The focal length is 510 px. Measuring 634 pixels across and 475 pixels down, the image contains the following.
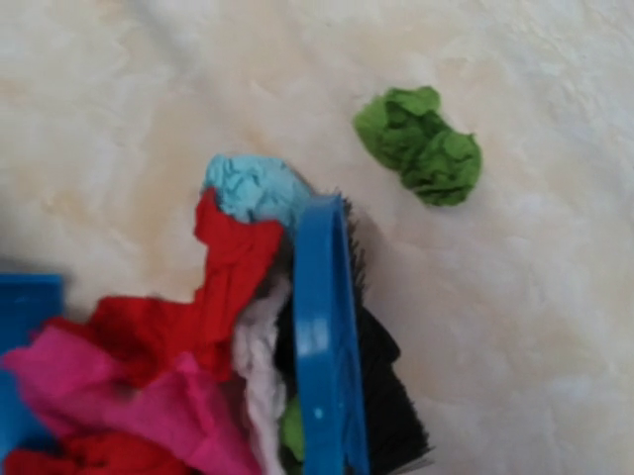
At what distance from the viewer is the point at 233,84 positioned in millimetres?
192

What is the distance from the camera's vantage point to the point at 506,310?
0.651 ft

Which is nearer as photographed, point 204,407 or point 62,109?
point 204,407

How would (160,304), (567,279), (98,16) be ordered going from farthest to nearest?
1. (567,279)
2. (98,16)
3. (160,304)

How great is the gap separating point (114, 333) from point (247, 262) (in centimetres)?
5.2

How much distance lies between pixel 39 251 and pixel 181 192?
0.176 feet

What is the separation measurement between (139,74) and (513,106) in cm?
16.8

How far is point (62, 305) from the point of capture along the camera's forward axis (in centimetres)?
15.6

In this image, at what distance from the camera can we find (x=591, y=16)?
10.46 inches

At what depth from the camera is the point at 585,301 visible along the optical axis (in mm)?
211

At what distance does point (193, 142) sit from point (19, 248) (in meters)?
0.072

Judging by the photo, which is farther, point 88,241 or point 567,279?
point 567,279

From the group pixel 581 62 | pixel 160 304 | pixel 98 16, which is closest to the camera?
pixel 160 304

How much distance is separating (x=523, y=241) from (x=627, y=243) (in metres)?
0.067

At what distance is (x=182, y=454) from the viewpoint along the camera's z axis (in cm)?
12.5

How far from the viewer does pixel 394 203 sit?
19.7 centimetres

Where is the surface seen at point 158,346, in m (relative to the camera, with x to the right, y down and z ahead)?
(-0.047, 0.034, 0.151)

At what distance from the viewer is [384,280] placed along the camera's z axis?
7.39 inches

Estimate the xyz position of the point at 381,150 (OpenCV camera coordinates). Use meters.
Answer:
(0.027, -0.033, 0.190)

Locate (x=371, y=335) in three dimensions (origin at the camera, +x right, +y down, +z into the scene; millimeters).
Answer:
(18, 29, 146)

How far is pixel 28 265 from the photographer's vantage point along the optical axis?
15.6 cm

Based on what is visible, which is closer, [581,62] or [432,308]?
[432,308]

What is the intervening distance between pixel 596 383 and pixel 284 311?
0.150 m
